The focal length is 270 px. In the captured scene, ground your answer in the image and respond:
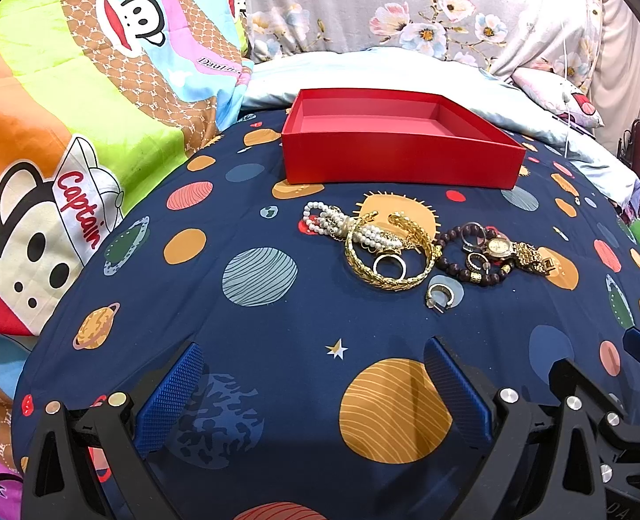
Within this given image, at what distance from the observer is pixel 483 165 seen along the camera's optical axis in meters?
0.216

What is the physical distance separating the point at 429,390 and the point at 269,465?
0.263ft

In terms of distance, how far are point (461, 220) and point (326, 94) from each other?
307mm

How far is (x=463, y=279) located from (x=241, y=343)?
0.138 metres

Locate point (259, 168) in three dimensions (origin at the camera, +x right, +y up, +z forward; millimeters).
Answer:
(-63, 97, 269)

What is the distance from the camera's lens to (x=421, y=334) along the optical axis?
0.133m

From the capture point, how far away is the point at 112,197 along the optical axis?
213 millimetres

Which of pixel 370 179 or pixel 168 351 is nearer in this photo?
pixel 168 351

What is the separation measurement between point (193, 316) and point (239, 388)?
5.4cm

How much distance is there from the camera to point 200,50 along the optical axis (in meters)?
0.468

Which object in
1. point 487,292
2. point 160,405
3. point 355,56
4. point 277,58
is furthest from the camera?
point 277,58

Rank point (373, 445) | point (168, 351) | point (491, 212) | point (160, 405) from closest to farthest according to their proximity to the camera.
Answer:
point (160, 405) < point (373, 445) < point (168, 351) < point (491, 212)

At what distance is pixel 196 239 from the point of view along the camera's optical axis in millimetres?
191

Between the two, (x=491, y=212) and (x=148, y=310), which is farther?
(x=491, y=212)

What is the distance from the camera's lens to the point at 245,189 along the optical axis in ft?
0.781

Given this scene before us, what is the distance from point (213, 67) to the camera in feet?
1.550

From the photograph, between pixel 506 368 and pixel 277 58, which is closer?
pixel 506 368

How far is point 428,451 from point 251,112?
56.9 centimetres

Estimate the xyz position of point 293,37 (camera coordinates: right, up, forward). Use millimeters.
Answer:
(-107, 1000, 908)

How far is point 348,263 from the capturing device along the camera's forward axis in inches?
6.71

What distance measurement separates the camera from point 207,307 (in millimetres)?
148

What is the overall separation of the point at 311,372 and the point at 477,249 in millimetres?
145

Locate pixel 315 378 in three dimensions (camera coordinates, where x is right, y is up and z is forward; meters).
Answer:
(-0.002, -0.055, 0.118)
